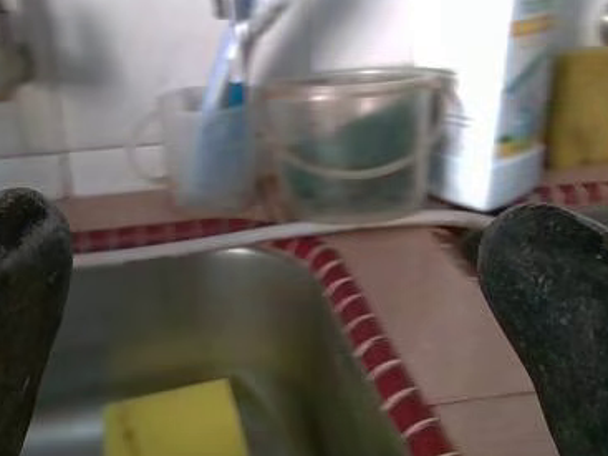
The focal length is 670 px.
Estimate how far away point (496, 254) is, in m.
0.098
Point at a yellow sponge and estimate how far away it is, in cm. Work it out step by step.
Pixel: (179, 436)
Edges: (104, 453), (241, 426)
Span in pixels = √((241 - 104)² + (453 - 426)²) = 140 px
True span ≈ 9.2 cm
Depth = focal length × true span / span in pixels = 670 × 9.2 / 140 = 44.0 cm
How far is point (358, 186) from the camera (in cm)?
41.1
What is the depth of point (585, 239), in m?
0.083
